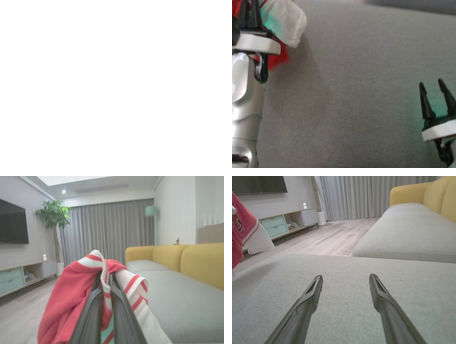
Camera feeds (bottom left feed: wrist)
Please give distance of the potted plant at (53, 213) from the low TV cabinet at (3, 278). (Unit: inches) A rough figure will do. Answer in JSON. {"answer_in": 75}
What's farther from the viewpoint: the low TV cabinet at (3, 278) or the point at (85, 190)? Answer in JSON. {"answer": "point at (85, 190)"}
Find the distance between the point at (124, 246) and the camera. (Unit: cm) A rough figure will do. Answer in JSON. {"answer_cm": 368}
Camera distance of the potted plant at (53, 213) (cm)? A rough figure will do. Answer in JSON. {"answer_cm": 274}
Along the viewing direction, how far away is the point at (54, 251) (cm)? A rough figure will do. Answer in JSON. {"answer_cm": 328}
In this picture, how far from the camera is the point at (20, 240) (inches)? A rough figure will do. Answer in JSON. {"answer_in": 81}
